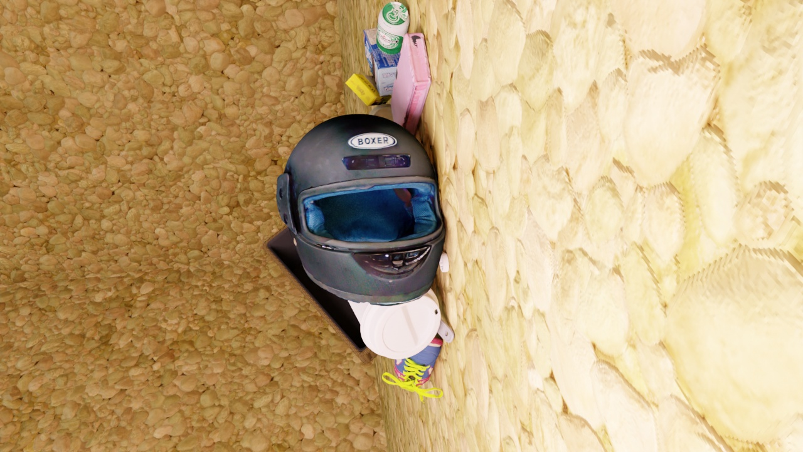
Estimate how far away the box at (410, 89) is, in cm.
96.1
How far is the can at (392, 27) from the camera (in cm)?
99.8
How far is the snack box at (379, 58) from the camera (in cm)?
113.5
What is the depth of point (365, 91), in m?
1.10
